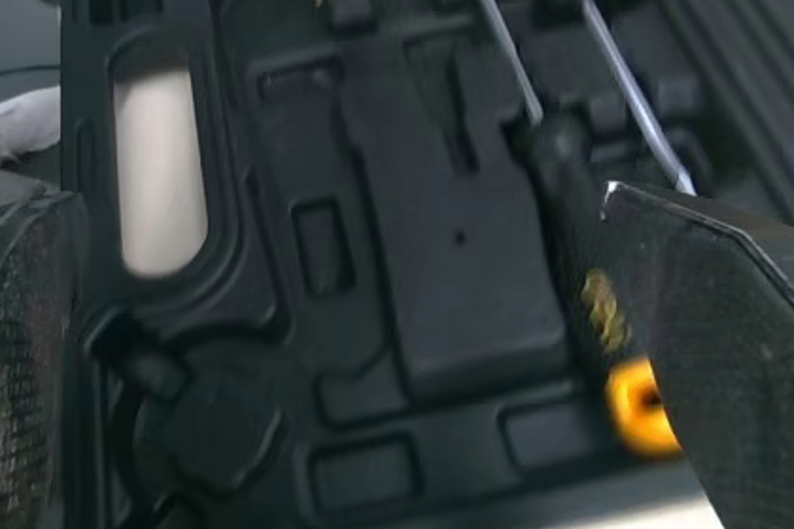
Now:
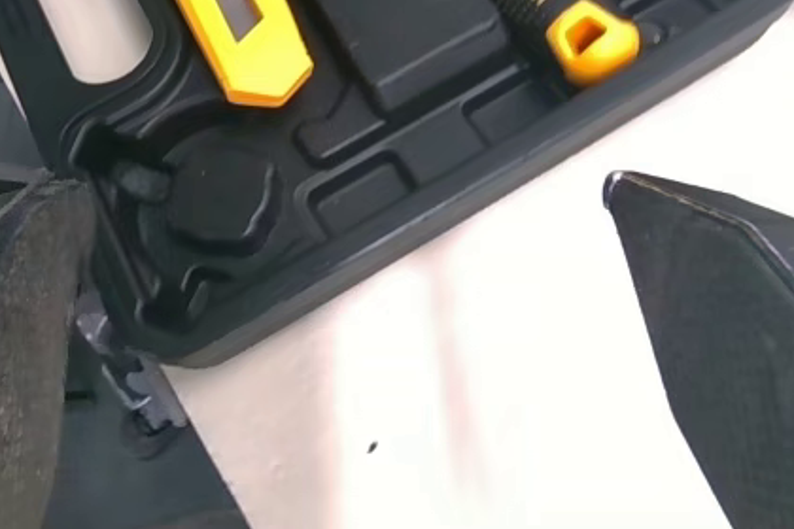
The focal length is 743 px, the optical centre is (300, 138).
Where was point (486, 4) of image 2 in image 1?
[555, 314]
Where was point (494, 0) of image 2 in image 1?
[565, 313]
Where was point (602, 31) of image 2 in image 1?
hidden
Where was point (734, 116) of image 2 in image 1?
out of view
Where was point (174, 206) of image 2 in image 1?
[175, 422]
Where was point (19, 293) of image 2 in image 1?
on the gripper
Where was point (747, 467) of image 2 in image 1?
on the gripper
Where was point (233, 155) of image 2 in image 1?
[248, 387]
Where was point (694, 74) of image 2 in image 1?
hidden
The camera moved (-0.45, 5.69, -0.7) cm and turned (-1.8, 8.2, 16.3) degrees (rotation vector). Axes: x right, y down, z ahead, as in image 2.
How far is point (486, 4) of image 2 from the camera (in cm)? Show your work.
Match in image 1: (555, 314)
Lens distortion: small
Without the rotation = (555, 314) rotated by (1.8, -8.2, -16.3) degrees = (475, 223)
Shift in y = 223 - 4 = 219 px
Pixels from centre = 223 - 138 = 85 px
Depth = (focal length * move down - pixels from centre * move ahead) / shift = (743 * 5.69 - 85 * (-0.7)) / 219 = (4227.67 - (-59.5)) / 219 = 4287.17 / 219 = 19.6 cm
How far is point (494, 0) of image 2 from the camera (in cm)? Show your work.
Match in image 1: (565, 313)
Lens distortion: small
Without the rotation = (565, 313) rotated by (1.8, -8.2, -16.3) degrees = (483, 219)
Shift in y = 219 - 0 = 219 px
Pixels from centre = 219 - 138 = 81 px
Depth = (focal length * move down - pixels from centre * move ahead) / shift = (743 * 5.69 - 81 * (-0.7)) / 219 = (4227.67 - (-56.7)) / 219 = 4284.37 / 219 = 19.6 cm
